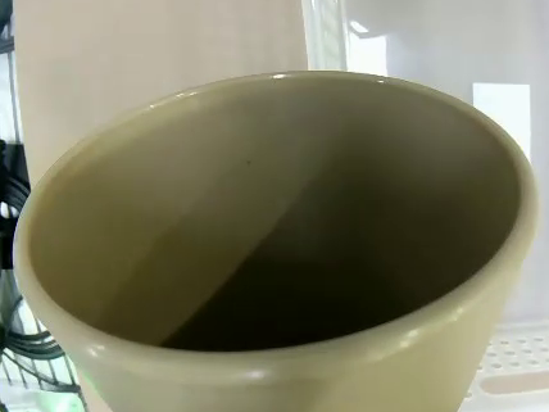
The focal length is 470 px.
What's the depth to point (266, 320) (cm)?
14.0
Compute the depth of point (249, 63) in camera coordinates. I need it in cm.
26.3
What depth does the camera see point (21, 245) at (cm)?
6.9
Please compare point (289, 312) and point (103, 112) and say which is nearer to the camera.
point (289, 312)
Say which is nearer to the lens: point (281, 177) or point (181, 14).
point (281, 177)
Any idea how far point (181, 14) is from point (249, 63) (cm)?
5.3
